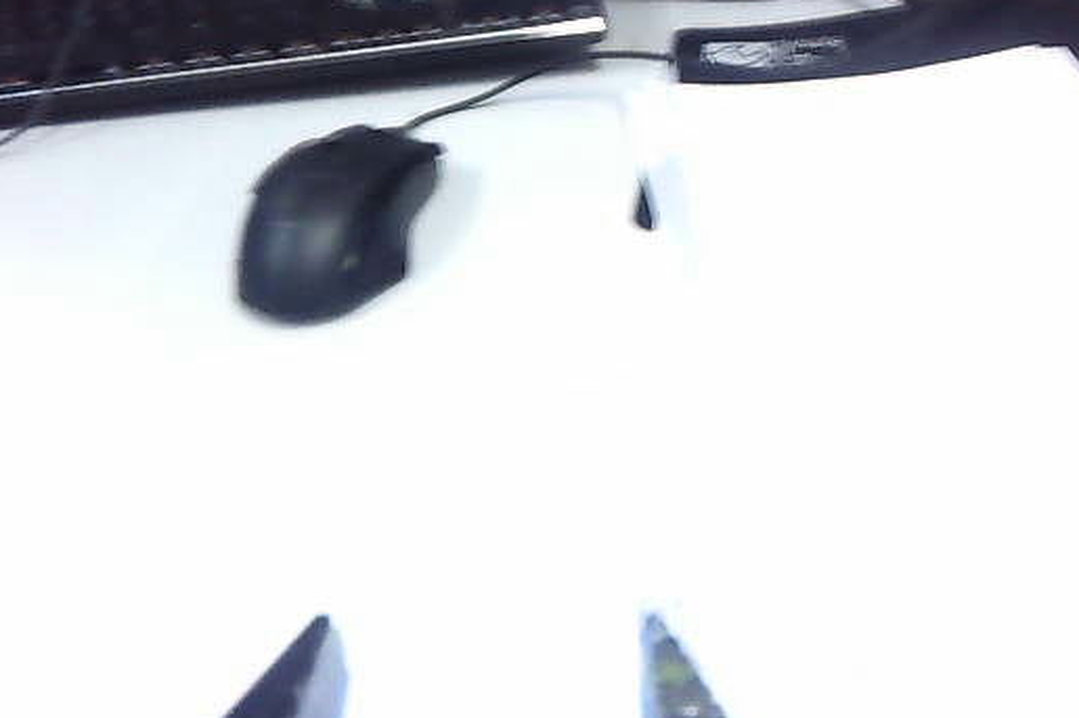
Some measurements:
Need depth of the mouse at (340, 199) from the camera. approx. 14.2 in
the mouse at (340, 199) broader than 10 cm no
